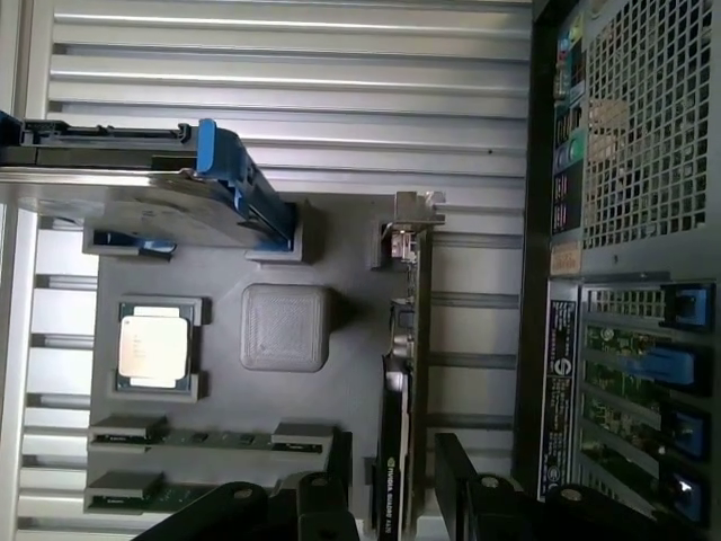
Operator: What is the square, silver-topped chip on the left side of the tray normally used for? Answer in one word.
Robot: Computing
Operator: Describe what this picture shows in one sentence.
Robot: A robot gripper is positioned over a dark grey tray of computer parts on a ridged metallic surface, with a computer case on the right.
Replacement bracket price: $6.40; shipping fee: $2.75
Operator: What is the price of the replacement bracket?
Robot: The replacement bracket costs $6.40.
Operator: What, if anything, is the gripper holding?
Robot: Nothing, its jaws are open
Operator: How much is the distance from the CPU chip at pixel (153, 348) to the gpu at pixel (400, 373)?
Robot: 157 millimetres
